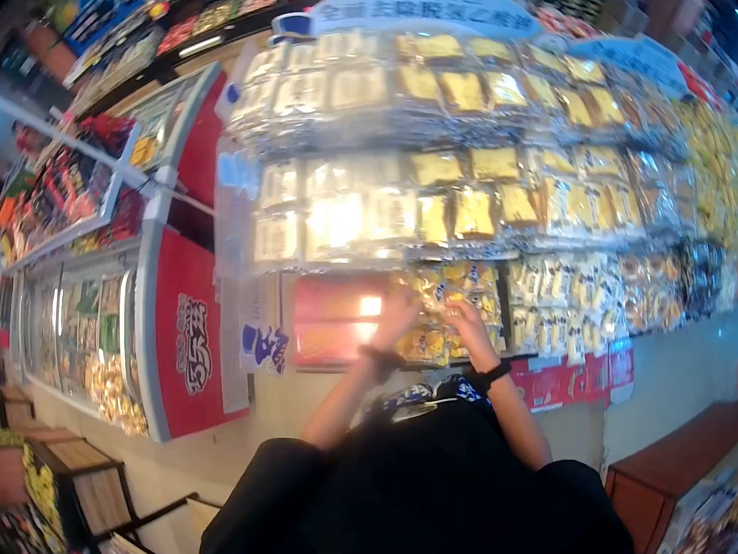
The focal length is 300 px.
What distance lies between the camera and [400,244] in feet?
1.864

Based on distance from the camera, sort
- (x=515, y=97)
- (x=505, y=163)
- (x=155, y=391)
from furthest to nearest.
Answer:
1. (x=155, y=391)
2. (x=505, y=163)
3. (x=515, y=97)

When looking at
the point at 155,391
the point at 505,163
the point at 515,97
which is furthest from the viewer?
the point at 155,391

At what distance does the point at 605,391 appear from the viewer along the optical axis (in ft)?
4.083

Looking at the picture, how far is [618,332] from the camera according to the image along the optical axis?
52.3 cm

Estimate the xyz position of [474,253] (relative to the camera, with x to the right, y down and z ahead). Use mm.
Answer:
(224, -51, 609)

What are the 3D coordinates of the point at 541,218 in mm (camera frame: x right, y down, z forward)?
(379, -130, 573)

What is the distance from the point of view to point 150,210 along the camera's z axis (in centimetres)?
86.7

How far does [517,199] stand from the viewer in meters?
0.582

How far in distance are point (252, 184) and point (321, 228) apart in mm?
197

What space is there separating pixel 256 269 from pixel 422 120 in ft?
1.478

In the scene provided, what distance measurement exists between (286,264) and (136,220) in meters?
0.746

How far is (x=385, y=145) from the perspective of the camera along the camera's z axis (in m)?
0.582

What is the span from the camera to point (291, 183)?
615 mm

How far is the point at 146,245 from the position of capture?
0.853 m

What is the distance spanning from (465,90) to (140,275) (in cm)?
111.7

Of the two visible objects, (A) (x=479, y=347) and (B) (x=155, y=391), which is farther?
(B) (x=155, y=391)

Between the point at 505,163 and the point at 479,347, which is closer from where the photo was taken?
the point at 479,347

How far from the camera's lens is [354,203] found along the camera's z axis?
1.918 ft

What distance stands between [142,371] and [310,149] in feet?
2.835

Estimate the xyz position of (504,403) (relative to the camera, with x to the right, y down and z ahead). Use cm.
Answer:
(22.1, 20.7, 42.3)

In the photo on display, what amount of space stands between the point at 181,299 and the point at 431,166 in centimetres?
100.7
